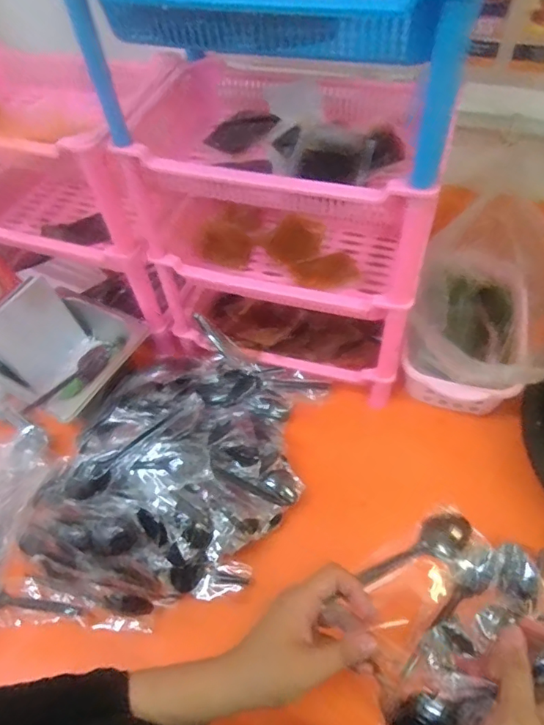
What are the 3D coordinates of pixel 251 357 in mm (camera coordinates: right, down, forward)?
(-26, -6, 646)

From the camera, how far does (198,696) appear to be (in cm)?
35.3

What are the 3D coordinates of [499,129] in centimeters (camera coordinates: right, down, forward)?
(27.1, -27.8, 59.4)

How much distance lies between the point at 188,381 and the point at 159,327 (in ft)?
0.388

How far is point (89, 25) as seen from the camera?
1.214 ft

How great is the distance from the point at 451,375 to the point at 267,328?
23.6cm

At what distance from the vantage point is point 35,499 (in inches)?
22.47

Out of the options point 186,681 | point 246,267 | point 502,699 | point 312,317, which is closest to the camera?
point 502,699

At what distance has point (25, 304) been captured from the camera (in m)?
0.610

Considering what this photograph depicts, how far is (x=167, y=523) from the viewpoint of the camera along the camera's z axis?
1.708ft

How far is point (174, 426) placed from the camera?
542 millimetres

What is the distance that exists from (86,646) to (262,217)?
0.523m

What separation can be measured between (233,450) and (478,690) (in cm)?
31.3

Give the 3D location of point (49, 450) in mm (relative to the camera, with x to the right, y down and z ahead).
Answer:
(-272, 108, 611)

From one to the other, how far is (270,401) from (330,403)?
0.080 m

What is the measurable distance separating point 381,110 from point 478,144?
0.528 ft

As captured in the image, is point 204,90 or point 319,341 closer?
point 204,90

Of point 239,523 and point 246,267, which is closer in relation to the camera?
point 239,523

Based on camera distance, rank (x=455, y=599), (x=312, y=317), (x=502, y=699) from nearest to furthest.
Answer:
1. (x=502, y=699)
2. (x=455, y=599)
3. (x=312, y=317)

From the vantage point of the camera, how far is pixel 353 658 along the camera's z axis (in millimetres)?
365

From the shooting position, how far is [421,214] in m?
0.406

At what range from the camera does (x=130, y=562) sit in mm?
522

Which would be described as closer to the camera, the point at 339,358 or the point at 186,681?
the point at 186,681
